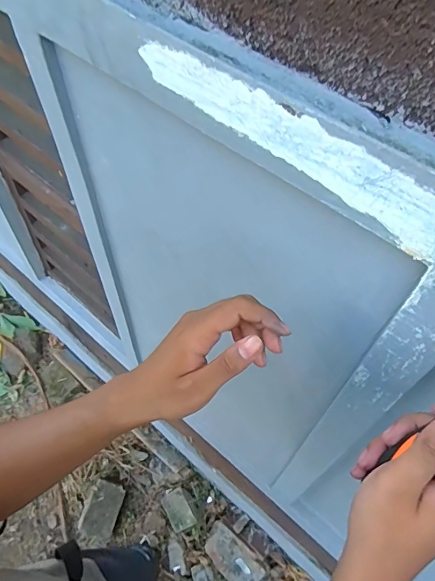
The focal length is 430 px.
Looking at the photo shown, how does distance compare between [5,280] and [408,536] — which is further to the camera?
[5,280]

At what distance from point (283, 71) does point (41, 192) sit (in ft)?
2.370

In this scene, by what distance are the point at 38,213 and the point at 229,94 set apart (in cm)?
81.7

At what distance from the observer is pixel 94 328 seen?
126.9 centimetres

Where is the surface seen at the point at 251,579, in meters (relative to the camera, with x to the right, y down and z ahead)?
(0.102, 0.869, 1.232)

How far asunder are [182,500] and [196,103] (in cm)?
127.3

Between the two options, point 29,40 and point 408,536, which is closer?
point 408,536

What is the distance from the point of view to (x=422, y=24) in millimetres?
231

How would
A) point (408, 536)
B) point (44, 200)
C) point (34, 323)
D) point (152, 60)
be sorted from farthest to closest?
point (34, 323), point (44, 200), point (152, 60), point (408, 536)

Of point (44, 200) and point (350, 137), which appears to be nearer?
point (350, 137)

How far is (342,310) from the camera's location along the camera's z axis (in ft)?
1.322

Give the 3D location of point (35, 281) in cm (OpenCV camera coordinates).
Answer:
(-54.0, -2.2, 129.5)

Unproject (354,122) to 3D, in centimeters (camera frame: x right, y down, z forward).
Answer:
(8.6, -10.4, 27.4)

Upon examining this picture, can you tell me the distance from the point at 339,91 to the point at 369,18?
0.045 m

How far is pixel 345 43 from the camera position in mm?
264

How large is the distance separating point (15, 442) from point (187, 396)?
7.11 inches

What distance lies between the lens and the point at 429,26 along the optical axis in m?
0.230

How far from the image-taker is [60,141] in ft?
2.087

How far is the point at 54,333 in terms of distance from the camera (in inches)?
68.78

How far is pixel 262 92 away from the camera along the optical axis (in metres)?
0.303

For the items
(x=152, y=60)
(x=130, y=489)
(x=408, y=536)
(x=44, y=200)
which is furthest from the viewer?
(x=130, y=489)

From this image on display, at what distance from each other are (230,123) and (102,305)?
85.6 cm

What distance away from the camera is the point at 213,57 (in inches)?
12.40
